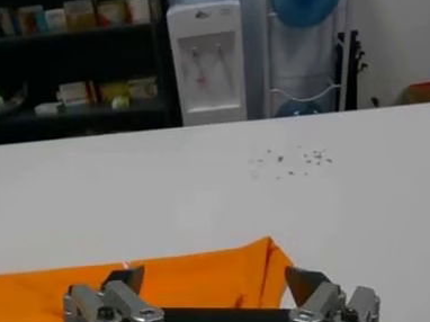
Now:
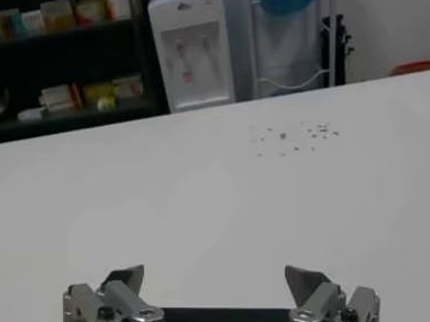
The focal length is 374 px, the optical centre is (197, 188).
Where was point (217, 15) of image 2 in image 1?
[234, 25]
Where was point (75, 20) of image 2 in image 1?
[96, 21]
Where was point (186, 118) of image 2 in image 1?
[195, 132]
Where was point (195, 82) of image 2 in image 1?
[208, 89]
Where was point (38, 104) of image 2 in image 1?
[55, 98]
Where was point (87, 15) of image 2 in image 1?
[107, 16]
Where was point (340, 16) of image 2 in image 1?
[355, 32]
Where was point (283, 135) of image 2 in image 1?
[282, 158]
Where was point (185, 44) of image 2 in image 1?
[200, 51]
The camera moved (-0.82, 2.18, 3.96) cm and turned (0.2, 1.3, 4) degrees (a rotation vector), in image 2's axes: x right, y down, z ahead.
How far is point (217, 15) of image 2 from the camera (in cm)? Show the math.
In image 1: (234, 25)
Lens distortion: small
Without the rotation = (234, 25) rotated by (-0.2, -1.3, -4) degrees = (214, 25)
Disparity in y = 25 − 15 = 10 px
Pixels from centre = 25 − 188 = -163 px
Depth = (focal length × move down − pixels from centre × move ahead) / disparity = (374 × 2.18 − (-163) × 3.96) / 10 = (815.32 − (-645.48)) / 10 = 1460.8 / 10 = 146.1 cm
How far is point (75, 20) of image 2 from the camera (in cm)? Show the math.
In image 1: (96, 21)
Lens distortion: small
Without the rotation = (96, 21) rotated by (-0.2, -1.3, -4) degrees = (76, 29)
Disparity in y = 29 − 20 = 9 px, too small to triangulate
Depth by eye ≈ 172.2 cm
